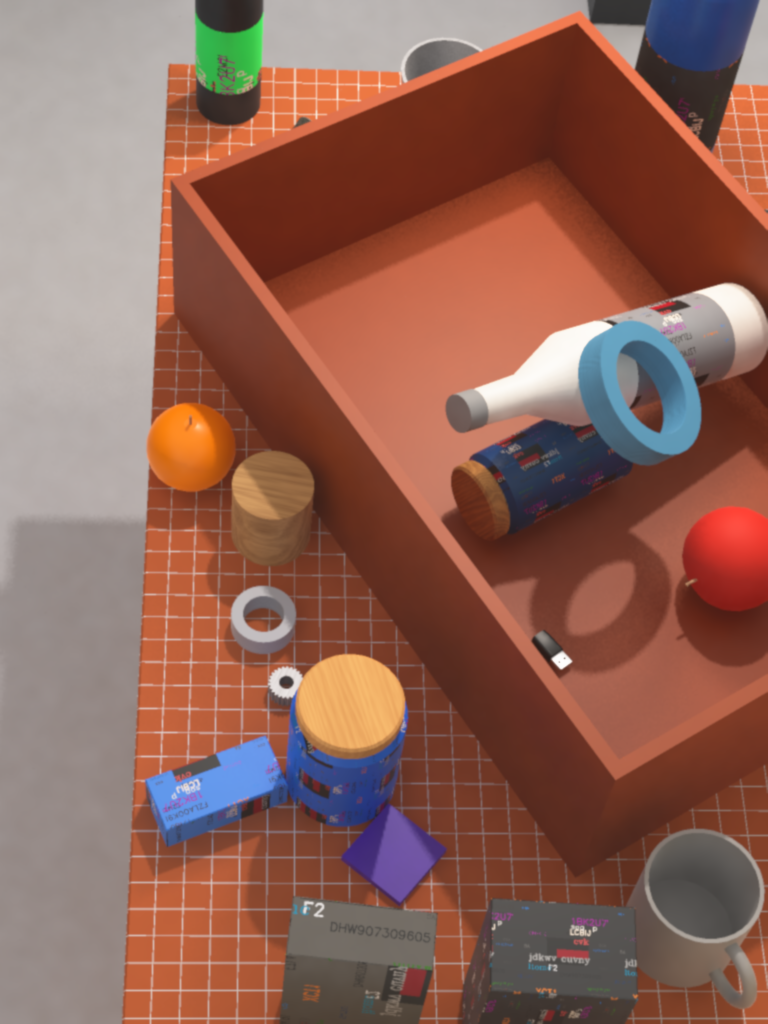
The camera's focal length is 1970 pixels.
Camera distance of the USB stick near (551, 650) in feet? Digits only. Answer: 5.0
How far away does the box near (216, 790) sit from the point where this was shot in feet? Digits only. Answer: 4.7
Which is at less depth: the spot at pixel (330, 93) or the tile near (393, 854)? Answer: tile near (393, 854)
